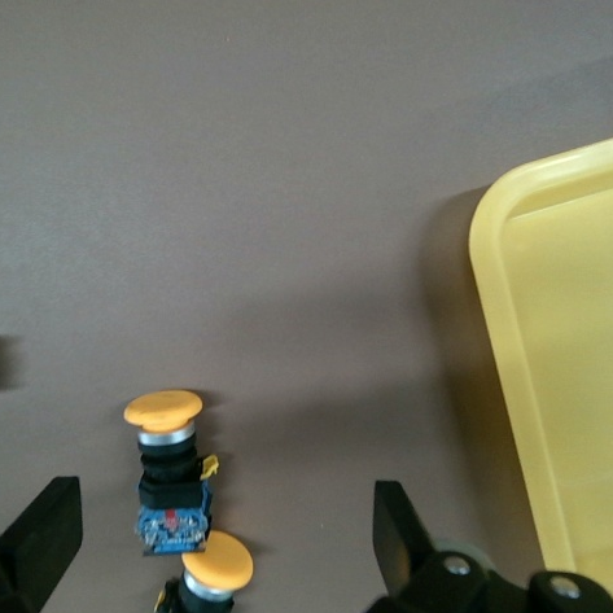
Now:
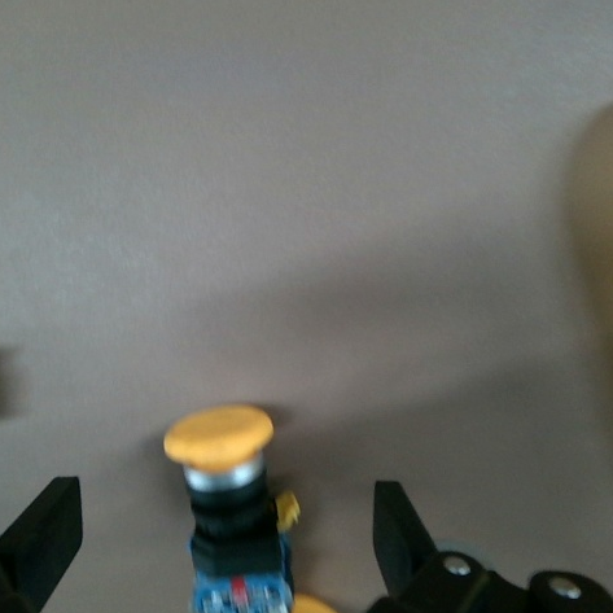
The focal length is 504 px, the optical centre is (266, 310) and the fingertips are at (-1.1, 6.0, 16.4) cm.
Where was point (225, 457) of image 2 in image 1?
[166, 425]
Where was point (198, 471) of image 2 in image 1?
[147, 433]
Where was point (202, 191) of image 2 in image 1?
[164, 234]
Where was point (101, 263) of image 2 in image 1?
[87, 280]
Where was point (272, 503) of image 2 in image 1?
[200, 462]
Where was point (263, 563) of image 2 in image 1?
[189, 501]
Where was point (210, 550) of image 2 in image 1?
[152, 489]
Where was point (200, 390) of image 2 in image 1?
[153, 377]
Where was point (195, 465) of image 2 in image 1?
[145, 429]
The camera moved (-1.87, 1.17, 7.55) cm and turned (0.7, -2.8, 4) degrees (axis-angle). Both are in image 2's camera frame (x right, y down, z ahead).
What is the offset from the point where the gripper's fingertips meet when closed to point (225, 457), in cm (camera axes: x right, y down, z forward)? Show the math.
In image 1: (166, 425)
Lens distortion: small
With the camera's turn undone = (166, 425) rotated by (-0.7, 2.8, -4) degrees = (200, 436)
Parallax in x = 200 - 225 = -25 px
Pixels from centre = 200 - 266 = -66 px
Depth = (focal length · move right - pixels from centre · move ahead) / parallax = (504 · (-1.87) - (-66) · 7.55) / (-25) = (-942.48 - (-498.3)) / (-25) = -444.18 / (-25) = 17.8 cm
Right of the camera = (x - centre x) · depth / focal length = (225 - 266) · 17.8 / 504 = -1.4 cm
Down from the camera = (y - centre y) · depth / focal length = (457 - 310) · 17.8 / 504 = 5.2 cm
From the fingertips = (right, down, depth) - fingertips = (-1.4, 5.2, 17.8) - (-1.1, 6.0, 16.4) = (-0.3, -0.8, 1.4) cm
Would the fingertips close on that exact spot? maybe
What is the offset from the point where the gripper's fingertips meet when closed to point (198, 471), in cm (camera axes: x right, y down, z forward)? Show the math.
In image 1: (147, 433)
Lens distortion: small
With the camera's turn undone = (147, 433) rotated by (-0.7, 2.8, -4) degrees = (181, 445)
Parallax in y = 445 - 471 = -26 px
Pixels from centre = 445 - 310 = 135 px
Depth = (focal length · move down - pixels from centre · move ahead) / parallax = (504 · 1.17 - 135 · 7.55) / (-26) = (589.68 - 1019.25) / (-26) = -429.57 / (-26) = 16.5 cm
Right of the camera = (x - centre x) · depth / focal length = (198 - 266) · 16.5 / 504 = -2.2 cm
Down from the camera = (y - centre y) · depth / focal length = (471 - 310) · 16.5 / 504 = 5.3 cm
From the fingertips = (right, down, depth) - fingertips = (-2.2, 5.3, 16.5) - (-1.1, 6.0, 16.4) = (-1.1, -0.7, 0.1) cm
Would the fingertips close on that exact spot? yes
